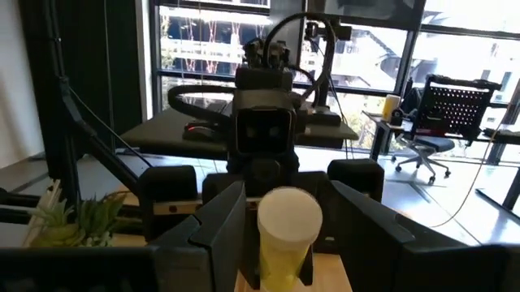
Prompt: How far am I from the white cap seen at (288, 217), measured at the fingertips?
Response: 1.2 cm.

